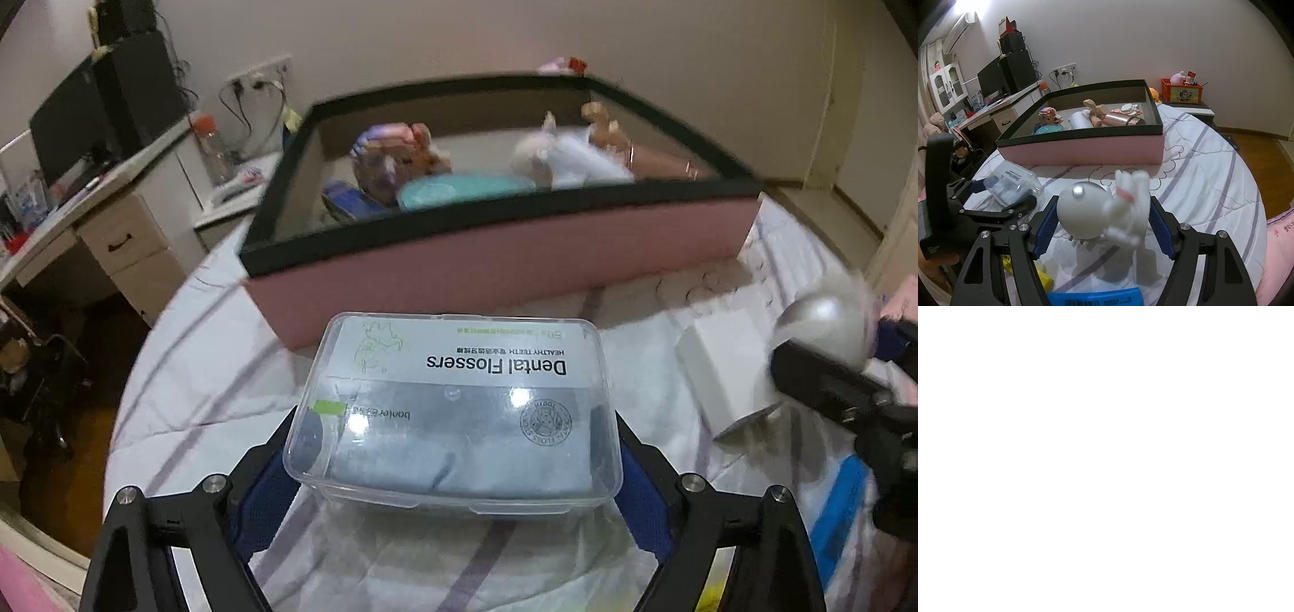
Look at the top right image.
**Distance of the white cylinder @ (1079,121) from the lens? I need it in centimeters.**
19.8

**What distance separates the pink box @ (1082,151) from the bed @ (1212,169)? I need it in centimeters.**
17.7

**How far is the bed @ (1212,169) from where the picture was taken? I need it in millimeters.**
152

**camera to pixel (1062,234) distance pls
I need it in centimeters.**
13.6

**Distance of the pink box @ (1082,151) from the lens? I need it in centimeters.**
18.9

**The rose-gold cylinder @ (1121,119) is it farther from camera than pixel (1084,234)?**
Yes

